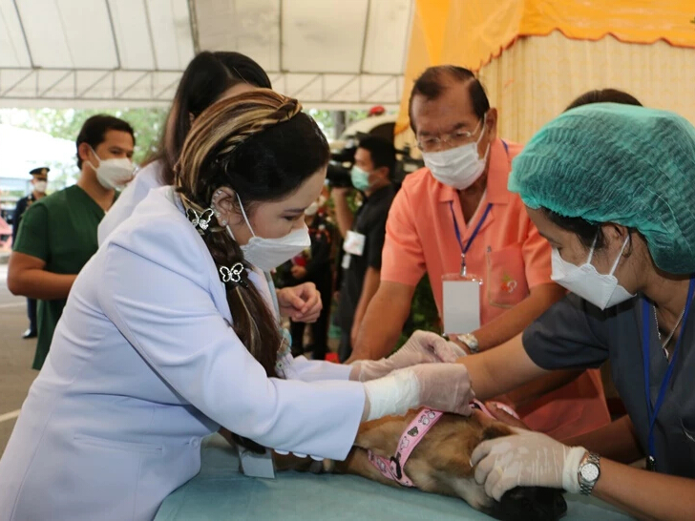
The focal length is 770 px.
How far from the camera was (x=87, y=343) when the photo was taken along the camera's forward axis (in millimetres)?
1407

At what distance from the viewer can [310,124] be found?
4.95ft

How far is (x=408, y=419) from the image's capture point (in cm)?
171

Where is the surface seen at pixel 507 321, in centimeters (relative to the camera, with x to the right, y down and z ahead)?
(48, 18, 227)

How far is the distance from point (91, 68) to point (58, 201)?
803 centimetres

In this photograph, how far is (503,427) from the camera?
1.67 meters

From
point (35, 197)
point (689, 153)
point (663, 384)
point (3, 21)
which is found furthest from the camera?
point (35, 197)

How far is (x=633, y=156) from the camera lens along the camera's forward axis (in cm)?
128

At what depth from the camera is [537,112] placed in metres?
5.00

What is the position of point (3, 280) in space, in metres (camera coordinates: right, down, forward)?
(-6.66, 0.38, 15.32)

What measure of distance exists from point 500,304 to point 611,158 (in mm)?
1286

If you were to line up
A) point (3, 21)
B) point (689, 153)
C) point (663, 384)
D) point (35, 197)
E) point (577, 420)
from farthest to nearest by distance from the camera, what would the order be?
1. point (35, 197)
2. point (3, 21)
3. point (577, 420)
4. point (663, 384)
5. point (689, 153)

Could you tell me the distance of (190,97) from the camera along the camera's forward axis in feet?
7.65

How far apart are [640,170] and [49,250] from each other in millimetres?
2672

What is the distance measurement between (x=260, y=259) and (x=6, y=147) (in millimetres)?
14392

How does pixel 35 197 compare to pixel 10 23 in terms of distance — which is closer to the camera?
pixel 10 23

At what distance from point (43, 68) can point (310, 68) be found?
11.7ft

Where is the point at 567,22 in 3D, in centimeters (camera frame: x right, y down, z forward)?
(140, -152, 485)

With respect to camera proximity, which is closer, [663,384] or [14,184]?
[663,384]

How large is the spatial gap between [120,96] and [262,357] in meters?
10.3

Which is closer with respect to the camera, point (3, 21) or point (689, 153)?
point (689, 153)

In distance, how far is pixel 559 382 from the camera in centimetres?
218

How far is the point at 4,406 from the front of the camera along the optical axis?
489 cm
